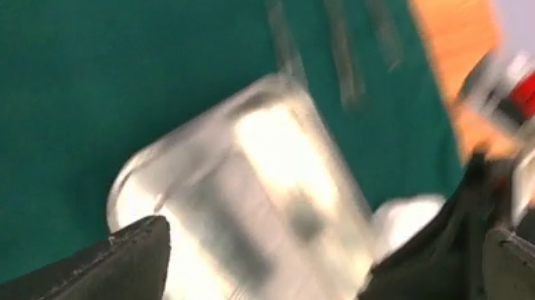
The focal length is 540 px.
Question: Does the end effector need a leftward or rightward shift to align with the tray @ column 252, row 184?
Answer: left

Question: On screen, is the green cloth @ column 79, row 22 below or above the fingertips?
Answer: above

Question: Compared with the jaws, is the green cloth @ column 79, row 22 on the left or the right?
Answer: left

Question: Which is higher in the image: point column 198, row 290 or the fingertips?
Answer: the fingertips

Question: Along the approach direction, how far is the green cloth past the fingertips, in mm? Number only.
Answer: 201

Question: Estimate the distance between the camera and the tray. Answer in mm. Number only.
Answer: 402

